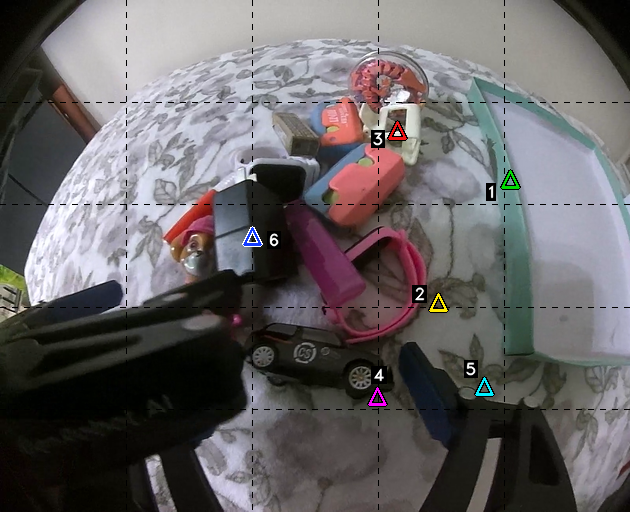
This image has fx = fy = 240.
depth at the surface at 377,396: 4.7 inches
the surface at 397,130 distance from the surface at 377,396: 7.2 inches
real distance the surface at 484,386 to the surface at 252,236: 6.1 inches
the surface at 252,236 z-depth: 4.3 inches
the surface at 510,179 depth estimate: 4.7 inches
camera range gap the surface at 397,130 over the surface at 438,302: 1.0 inches
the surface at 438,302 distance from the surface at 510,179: 4.1 inches
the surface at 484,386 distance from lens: 4.3 inches
